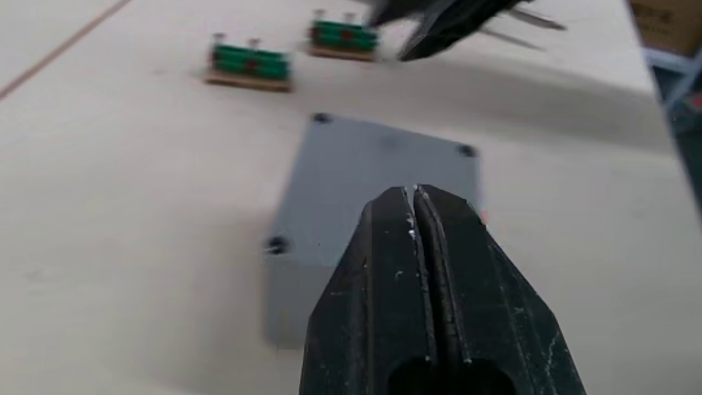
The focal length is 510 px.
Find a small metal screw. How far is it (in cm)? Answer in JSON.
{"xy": [278, 246], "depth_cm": 16.2}
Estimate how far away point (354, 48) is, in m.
0.349
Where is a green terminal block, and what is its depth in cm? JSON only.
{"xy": [235, 65], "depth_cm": 30.3}
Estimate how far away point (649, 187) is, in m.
0.308
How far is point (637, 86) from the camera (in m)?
0.399
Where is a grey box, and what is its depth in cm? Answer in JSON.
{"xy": [351, 159], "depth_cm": 19.6}
